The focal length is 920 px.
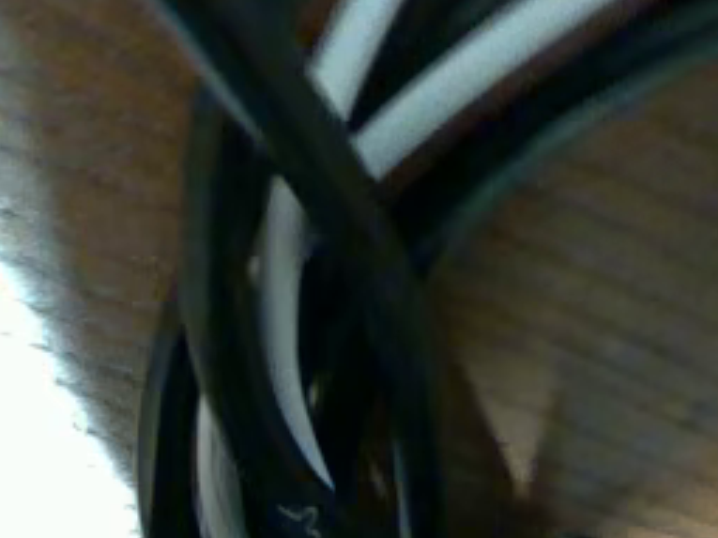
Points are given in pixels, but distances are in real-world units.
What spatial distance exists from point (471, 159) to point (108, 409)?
0.140 feet

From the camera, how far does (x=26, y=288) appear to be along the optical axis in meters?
0.082

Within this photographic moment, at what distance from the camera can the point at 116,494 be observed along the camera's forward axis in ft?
0.304

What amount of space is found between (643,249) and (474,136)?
0.023 meters

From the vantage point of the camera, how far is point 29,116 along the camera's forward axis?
0.075 metres

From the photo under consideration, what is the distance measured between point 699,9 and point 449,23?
0.063 ft

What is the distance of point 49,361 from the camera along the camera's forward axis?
0.085 m

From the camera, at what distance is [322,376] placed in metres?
0.079

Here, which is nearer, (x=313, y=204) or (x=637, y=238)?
(x=313, y=204)

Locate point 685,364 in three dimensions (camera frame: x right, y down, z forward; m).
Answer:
(0.033, 0.010, 0.092)

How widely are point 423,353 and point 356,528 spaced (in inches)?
0.74

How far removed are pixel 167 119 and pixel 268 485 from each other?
3.1 cm

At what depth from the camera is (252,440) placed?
0.240 ft

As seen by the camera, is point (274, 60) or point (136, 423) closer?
point (274, 60)

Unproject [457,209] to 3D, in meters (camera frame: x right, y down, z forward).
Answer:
(0.008, -0.005, 0.074)

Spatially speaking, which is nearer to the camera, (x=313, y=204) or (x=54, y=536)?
(x=313, y=204)

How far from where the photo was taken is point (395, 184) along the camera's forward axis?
0.076 meters

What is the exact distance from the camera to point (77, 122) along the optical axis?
0.249ft

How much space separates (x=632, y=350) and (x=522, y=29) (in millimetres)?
39

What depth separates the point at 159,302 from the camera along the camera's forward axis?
0.083 metres

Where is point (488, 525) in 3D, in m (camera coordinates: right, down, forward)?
(0.014, 0.028, 0.098)
